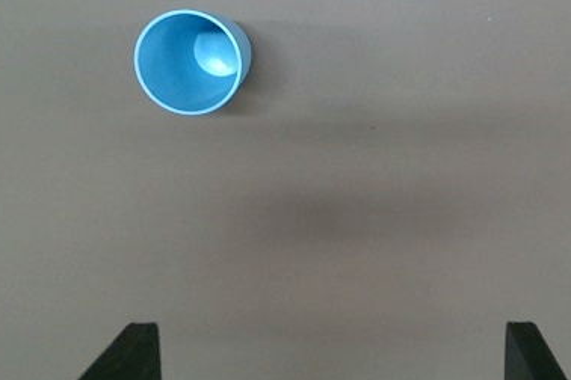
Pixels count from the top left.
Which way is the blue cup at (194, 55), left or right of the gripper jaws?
Left
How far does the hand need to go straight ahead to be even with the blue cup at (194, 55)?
36.7 centimetres
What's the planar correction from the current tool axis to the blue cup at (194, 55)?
Left 14.9 centimetres; up 8.3 centimetres
